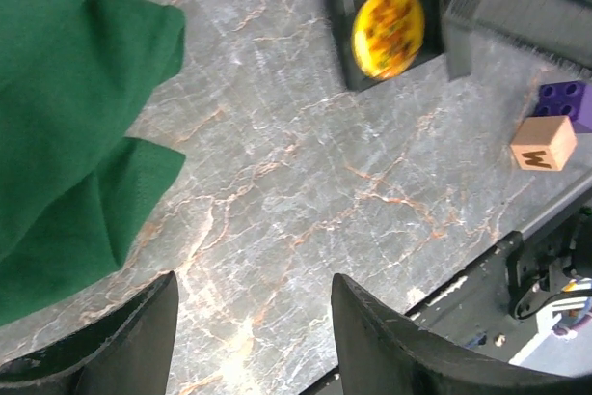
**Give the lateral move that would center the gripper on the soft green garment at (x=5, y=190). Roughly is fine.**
Left by 0.08 meters.

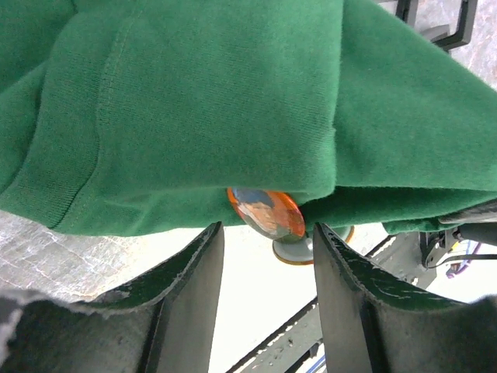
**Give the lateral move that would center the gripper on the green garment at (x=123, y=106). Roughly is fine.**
Left by 0.05 meters.

